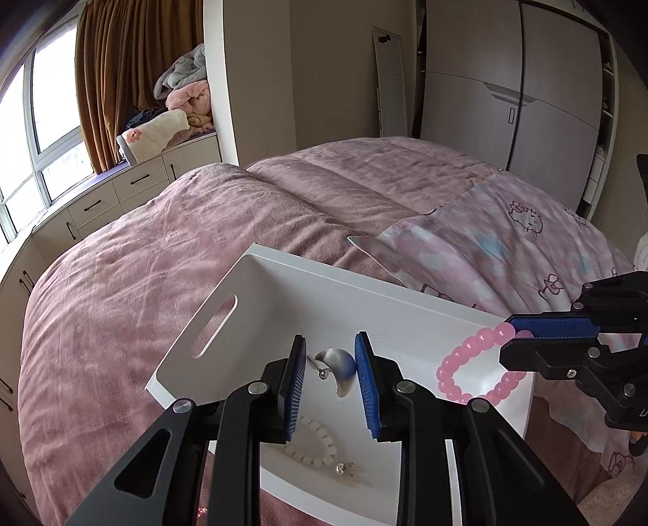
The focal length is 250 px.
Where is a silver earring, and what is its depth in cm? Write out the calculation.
Location: (338, 364)
Edge pixels: (320, 351), (352, 384)
Span in the image = sqrt((352 - 320)^2 + (384 - 351)^2) = 46 px
Real span ≈ 2.3 cm
Depth = focal length * real span / span in the image = 250 * 2.3 / 46 = 12.5 cm
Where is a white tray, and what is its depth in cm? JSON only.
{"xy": [227, 295], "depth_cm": 23.9}
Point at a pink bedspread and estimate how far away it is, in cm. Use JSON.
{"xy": [121, 259], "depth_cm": 40.8}
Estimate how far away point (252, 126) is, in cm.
111.4
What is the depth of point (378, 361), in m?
0.097
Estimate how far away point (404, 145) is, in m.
0.961
